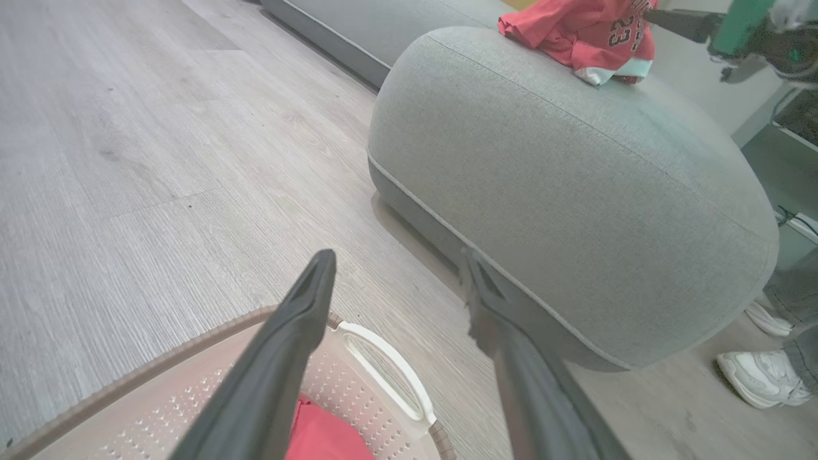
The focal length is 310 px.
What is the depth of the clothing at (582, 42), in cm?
40.0
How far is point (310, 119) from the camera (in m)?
0.854
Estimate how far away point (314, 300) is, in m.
0.088
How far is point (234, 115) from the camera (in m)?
0.753
